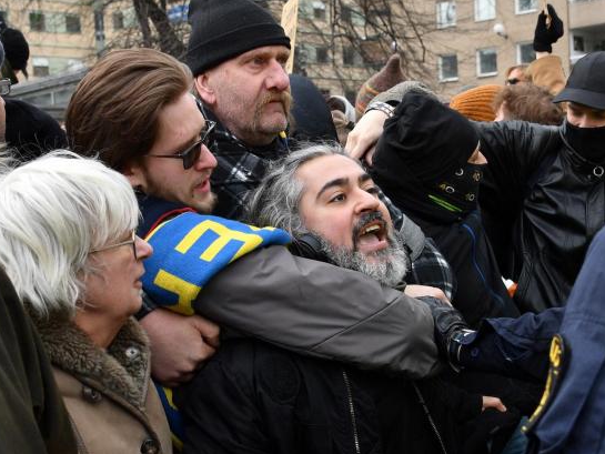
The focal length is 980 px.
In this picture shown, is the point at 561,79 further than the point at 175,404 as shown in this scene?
Yes

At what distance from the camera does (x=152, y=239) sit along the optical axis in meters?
2.59

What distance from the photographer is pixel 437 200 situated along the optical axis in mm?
3467

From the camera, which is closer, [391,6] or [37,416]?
[37,416]

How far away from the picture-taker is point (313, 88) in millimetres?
4300

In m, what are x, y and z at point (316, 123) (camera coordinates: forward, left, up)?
(4.21, -0.06, 0.44)

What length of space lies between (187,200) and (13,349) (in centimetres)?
112

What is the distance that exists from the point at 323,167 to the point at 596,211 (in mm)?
1645

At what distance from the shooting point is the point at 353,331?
2.38m

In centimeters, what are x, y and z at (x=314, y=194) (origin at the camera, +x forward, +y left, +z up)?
(292, -4, 9)

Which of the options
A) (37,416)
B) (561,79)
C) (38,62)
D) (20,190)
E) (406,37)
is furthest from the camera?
(38,62)

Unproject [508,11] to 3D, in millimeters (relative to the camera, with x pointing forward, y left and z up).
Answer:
(40889, -8577, 8910)

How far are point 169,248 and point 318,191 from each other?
57cm

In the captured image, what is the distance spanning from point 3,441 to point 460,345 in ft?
4.20

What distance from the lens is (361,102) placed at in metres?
7.29

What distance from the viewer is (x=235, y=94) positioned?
3385 millimetres

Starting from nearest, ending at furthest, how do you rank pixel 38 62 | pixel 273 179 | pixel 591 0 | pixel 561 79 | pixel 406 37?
pixel 273 179 → pixel 561 79 → pixel 406 37 → pixel 591 0 → pixel 38 62

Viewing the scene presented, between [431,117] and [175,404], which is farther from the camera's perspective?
[431,117]

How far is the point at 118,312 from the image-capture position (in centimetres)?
228

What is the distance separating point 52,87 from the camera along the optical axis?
10578 mm

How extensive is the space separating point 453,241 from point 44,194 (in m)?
1.67

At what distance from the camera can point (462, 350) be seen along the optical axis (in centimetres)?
248

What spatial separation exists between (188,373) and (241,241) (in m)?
0.36
